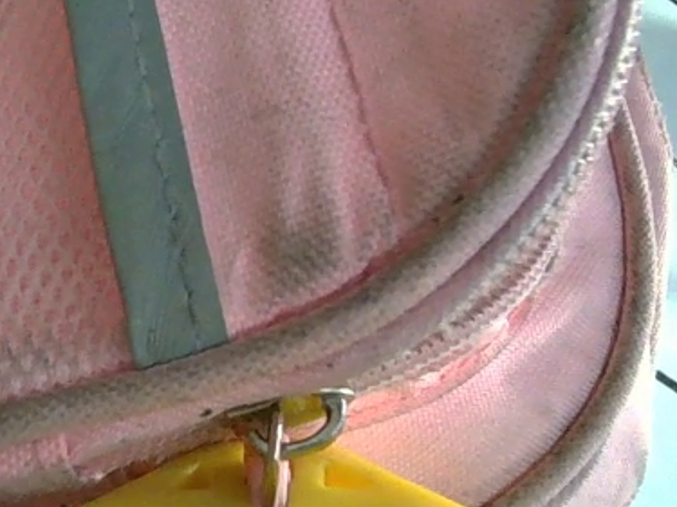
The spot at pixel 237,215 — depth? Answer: It's 6.9 centimeters away.
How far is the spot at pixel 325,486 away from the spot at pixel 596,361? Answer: Roughly 5.9 centimeters in a straight line.
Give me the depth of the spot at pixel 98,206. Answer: I'd estimate 6.8 centimeters.
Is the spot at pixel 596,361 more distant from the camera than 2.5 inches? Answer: Yep
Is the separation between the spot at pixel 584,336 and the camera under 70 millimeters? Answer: Nope
